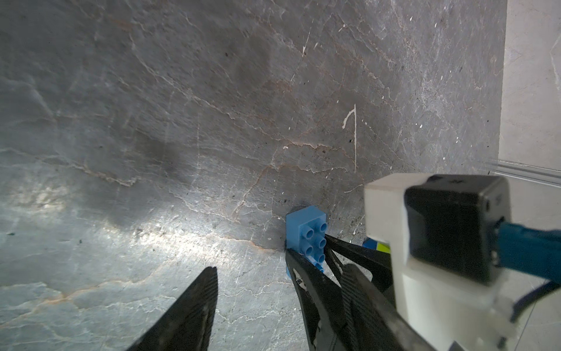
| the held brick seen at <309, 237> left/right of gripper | Right. |
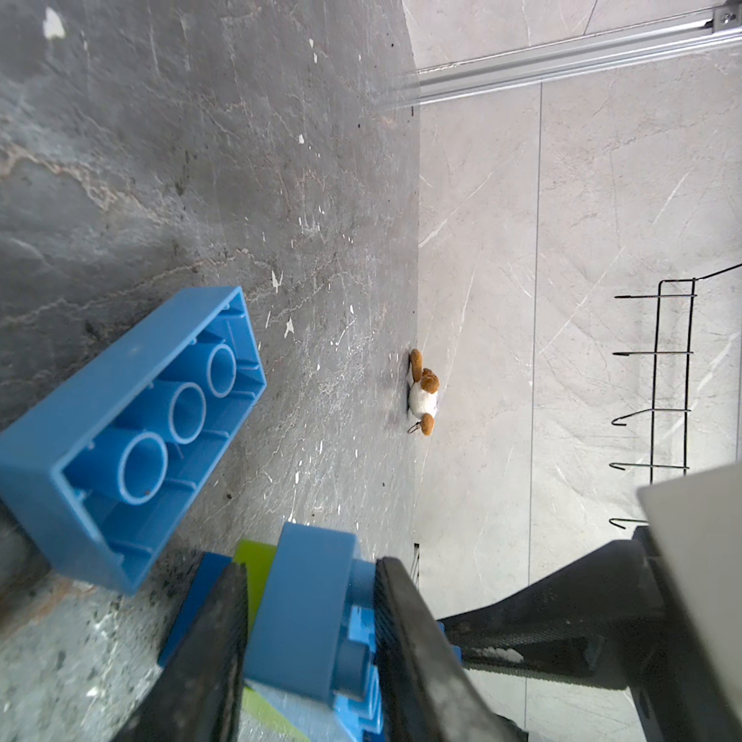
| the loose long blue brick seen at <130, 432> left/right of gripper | Left. |
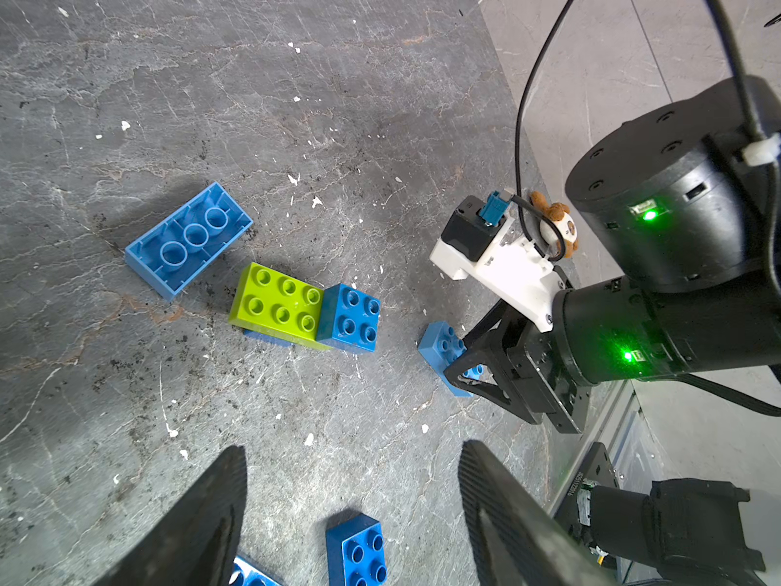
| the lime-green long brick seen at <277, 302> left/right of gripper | Left. |
